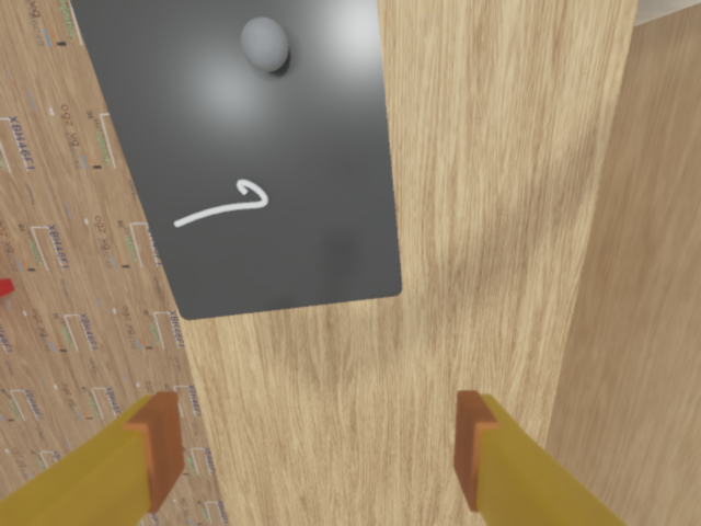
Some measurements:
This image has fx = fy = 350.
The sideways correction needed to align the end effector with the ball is 2.6 inches to the left.
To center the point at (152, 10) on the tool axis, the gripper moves 7.0 inches to the left and 9.6 inches up.
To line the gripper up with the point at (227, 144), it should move 4.8 inches to the left and 5.0 inches up.
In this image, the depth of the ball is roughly 12.1 inches.
